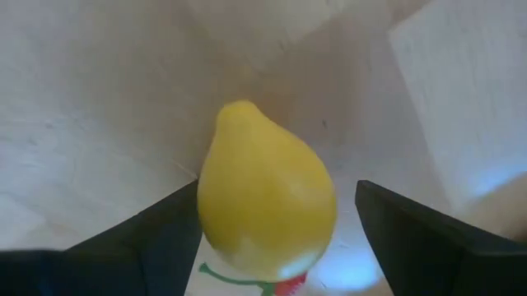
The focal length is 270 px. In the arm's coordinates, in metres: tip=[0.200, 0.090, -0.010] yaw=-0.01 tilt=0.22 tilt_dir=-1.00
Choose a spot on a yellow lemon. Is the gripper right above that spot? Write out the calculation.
Yellow lemon: at (263, 197)
Where the gripper would land: (288, 193)
Gap right in the picture ≈ -0.013 m
Gap up in the picture ≈ 0.023 m
Picture right, in the arm's axes = (cos(yaw), sin(yaw)) = (cos(-0.01), sin(-0.01)) = (1.000, -0.010)
Picture up, in the arm's axes = (-sin(yaw), cos(yaw)) = (0.010, 1.000)
Move = gap right × picture right + gap up × picture up = -0.013 × (1.000, -0.010) + 0.023 × (0.010, 1.000) = (-0.013, 0.023) m
Goal = tip + move = (0.200, 0.090) + (-0.013, 0.023) = (0.187, 0.113) m
Length of the move = √((-0.013)² + 0.023²) = 0.026 m
Lined up (within 0.02 m)? 0.026 ≥ 0.02, so no
